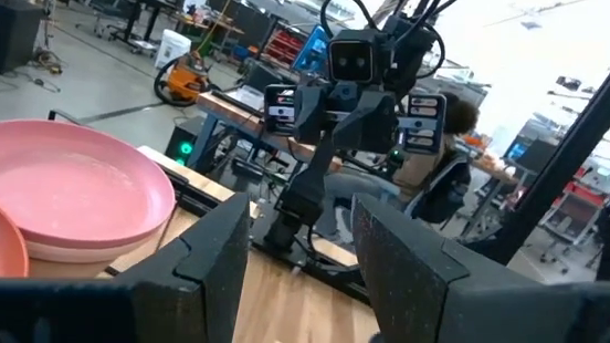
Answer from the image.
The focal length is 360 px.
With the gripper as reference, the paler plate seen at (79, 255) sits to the left.
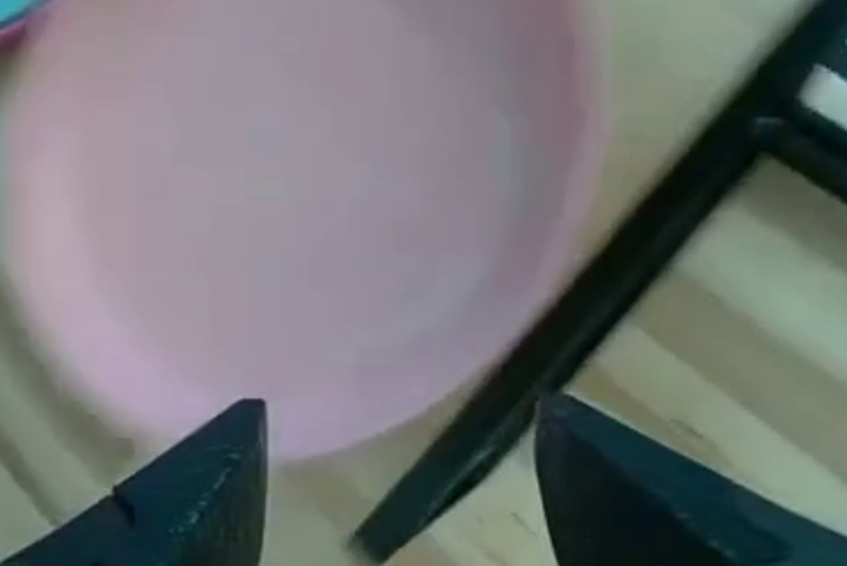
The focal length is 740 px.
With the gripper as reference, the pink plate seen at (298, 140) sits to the left.
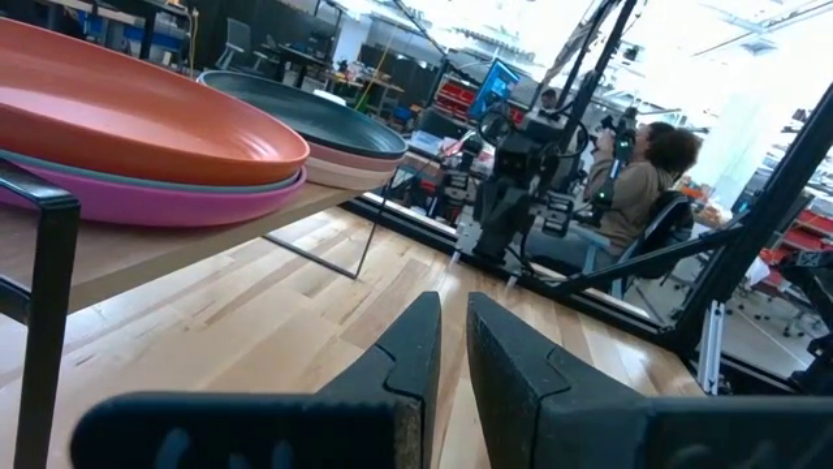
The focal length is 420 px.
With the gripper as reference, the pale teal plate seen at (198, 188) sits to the left.
